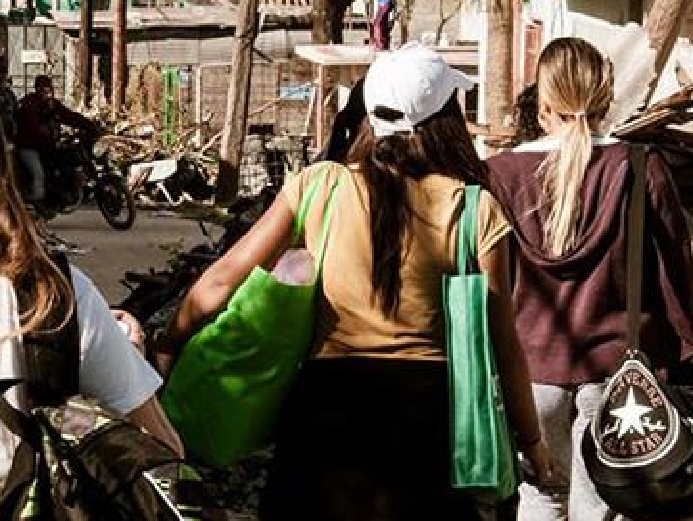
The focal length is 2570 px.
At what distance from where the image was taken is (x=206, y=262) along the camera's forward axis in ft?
46.3

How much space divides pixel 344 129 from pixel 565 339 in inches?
44.1

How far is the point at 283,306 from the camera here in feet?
17.9

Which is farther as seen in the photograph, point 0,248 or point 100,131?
point 100,131

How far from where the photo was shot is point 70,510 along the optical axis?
3591 millimetres

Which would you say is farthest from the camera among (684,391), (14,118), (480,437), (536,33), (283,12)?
(283,12)

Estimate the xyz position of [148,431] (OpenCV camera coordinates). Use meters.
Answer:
(-0.30, 0.26, 3.95)

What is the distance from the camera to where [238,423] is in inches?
215

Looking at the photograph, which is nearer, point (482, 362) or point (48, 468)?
point (48, 468)

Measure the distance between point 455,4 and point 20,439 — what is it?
16.0 metres

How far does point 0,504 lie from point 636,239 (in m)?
3.45

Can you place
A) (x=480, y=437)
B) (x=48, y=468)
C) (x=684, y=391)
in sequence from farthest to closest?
(x=684, y=391)
(x=480, y=437)
(x=48, y=468)

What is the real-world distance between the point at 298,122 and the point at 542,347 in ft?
156

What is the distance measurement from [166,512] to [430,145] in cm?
213

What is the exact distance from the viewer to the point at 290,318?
547 cm

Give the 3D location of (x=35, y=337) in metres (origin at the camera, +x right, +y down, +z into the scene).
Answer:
(-0.45, 0.11, 3.75)

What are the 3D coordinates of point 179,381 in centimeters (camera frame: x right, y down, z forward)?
(-35, 26, 544)

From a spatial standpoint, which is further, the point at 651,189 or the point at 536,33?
the point at 536,33

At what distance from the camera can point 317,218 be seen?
5.57 meters

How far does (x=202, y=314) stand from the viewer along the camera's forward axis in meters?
5.43

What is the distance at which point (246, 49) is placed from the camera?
90.4ft

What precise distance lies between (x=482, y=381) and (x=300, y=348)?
40cm

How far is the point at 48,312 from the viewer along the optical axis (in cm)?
377
